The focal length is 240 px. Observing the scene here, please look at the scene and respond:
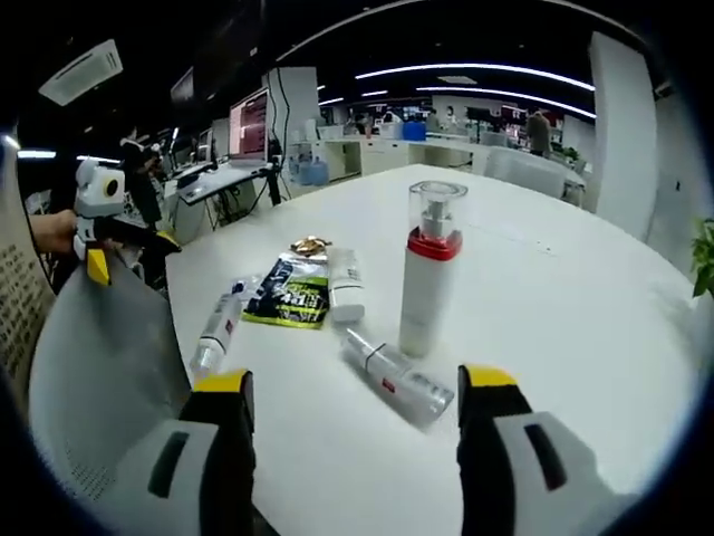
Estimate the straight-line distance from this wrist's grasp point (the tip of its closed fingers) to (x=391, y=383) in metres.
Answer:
0.073

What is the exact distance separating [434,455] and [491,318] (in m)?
0.182

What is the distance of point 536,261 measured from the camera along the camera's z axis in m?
0.341

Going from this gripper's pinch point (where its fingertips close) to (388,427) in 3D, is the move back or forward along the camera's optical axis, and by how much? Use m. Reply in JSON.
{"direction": "forward", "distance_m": 0.038}

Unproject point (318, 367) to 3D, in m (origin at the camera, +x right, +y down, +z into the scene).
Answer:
(-0.038, 0.104, 0.224)

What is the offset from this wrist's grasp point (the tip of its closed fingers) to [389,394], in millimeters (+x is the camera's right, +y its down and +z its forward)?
(21, 63, 66)

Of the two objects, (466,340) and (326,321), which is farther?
(326,321)

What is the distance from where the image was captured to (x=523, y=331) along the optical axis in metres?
0.228

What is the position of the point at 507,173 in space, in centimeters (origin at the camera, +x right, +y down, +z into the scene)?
(75.9, -46.8, 92.4)

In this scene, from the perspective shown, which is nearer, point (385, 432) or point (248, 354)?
point (385, 432)

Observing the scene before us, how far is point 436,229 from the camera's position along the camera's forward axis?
159mm

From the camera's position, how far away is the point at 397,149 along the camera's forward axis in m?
2.499

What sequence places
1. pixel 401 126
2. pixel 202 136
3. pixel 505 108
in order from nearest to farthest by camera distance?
pixel 202 136
pixel 401 126
pixel 505 108

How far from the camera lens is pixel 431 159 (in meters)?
2.782

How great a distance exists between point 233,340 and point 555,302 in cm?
45.6

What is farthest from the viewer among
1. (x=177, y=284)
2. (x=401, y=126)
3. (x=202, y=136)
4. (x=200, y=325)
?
(x=401, y=126)

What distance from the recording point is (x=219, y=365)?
221 millimetres

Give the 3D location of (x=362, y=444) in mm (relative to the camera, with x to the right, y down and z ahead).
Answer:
(6, 147, 153)

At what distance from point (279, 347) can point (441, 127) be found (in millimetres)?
5240

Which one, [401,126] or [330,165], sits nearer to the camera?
[401,126]

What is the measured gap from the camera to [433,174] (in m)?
0.913

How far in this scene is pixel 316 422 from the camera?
173mm

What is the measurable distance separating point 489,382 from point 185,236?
2117mm

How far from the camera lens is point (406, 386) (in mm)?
171

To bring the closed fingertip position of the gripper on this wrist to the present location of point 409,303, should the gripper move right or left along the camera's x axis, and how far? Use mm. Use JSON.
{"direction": "right", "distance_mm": 36}

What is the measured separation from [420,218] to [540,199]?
0.850m

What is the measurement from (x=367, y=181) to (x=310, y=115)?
4283 mm
